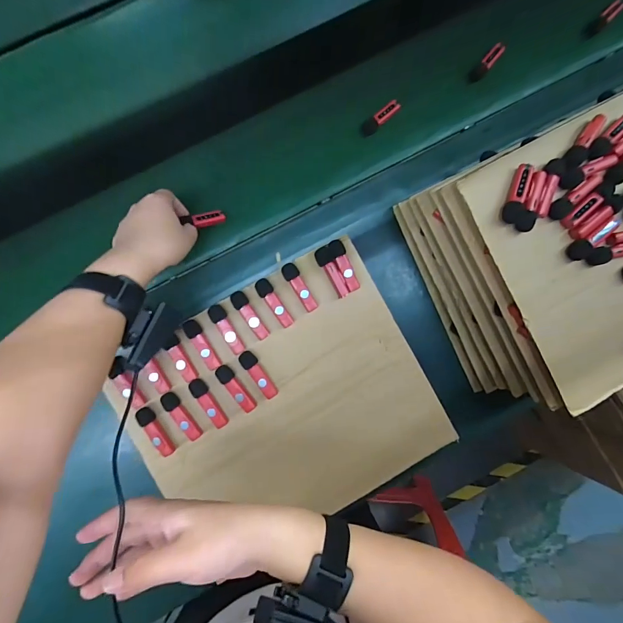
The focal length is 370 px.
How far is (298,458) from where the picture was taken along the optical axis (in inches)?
17.80

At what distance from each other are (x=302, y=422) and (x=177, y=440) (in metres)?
0.155

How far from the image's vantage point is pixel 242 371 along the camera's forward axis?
1.475 ft

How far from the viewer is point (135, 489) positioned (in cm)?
52.3

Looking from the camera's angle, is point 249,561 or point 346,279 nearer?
point 249,561

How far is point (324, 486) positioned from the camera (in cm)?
45.0

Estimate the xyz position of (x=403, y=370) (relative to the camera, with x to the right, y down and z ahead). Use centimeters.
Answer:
(11.6, 7.5, 46.4)

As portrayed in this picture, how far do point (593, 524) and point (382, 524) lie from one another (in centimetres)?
73.7

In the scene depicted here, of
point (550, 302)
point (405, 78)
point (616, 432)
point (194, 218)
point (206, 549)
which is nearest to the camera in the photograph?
point (206, 549)

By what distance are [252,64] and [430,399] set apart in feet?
1.729

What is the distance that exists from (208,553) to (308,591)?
3.21 inches

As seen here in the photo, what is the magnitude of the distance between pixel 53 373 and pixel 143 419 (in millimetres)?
188

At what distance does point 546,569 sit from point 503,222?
1363 mm

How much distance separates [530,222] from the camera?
399mm

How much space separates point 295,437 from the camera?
45.6 centimetres

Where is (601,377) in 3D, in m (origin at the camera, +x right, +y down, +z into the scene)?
(0.330, 0.076, 0.420)

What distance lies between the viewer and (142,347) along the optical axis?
0.349 m

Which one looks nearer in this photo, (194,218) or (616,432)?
(194,218)

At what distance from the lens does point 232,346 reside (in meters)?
0.441

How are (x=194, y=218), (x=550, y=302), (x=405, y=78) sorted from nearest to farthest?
(x=550, y=302), (x=194, y=218), (x=405, y=78)

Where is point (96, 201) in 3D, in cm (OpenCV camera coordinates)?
(-30.1, -15.5, 51.6)

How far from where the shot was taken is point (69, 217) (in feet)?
1.739

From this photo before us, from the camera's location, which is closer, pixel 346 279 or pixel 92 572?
pixel 92 572
